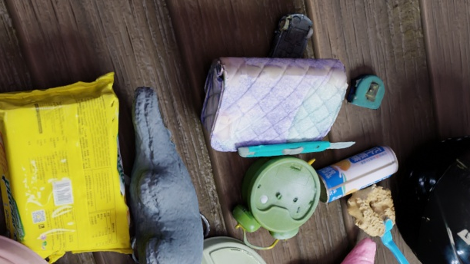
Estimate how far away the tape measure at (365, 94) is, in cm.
110.2
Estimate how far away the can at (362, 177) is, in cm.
112.0
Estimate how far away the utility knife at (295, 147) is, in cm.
102.2
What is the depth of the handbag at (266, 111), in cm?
99.0
